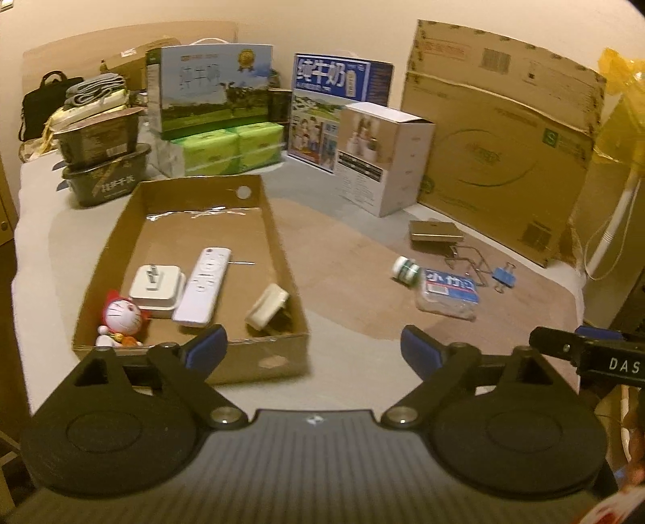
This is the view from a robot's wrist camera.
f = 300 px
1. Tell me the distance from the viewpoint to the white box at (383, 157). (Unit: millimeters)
The white box at (383, 157) sits about 492 mm away.
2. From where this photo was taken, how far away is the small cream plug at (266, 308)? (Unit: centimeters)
29.2 cm, roughly.
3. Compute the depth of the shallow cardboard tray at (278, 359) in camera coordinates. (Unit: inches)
It's roughly 9.9 in from the lens.
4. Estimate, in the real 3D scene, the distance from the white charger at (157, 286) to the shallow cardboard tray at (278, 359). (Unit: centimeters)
Straight line: 16.3 cm.
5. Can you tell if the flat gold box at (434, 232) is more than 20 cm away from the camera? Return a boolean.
True
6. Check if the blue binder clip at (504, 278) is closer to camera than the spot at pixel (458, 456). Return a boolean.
False
